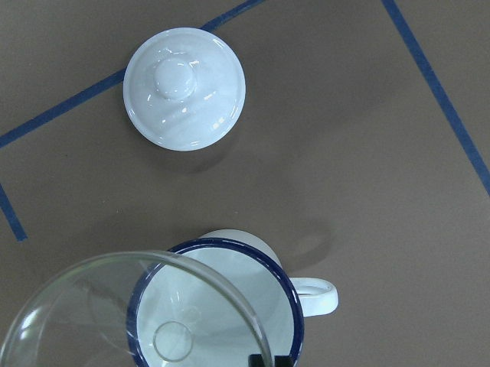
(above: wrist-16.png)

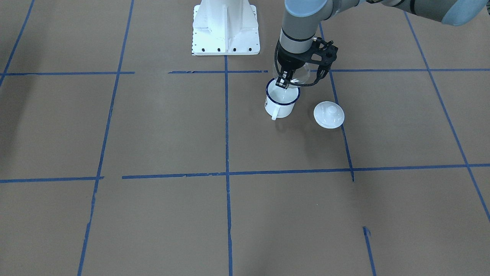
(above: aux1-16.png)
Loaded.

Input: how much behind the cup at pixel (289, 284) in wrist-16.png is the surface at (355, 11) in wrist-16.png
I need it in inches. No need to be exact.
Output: 4in
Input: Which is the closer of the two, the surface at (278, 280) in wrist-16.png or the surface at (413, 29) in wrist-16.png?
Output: The surface at (278, 280) in wrist-16.png
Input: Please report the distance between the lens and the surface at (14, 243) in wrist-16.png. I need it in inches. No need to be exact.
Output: 13in
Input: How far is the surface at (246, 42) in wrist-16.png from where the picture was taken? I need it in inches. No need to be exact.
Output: 13in
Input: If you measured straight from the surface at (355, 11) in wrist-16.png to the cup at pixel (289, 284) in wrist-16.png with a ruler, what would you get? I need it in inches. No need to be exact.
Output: 10in
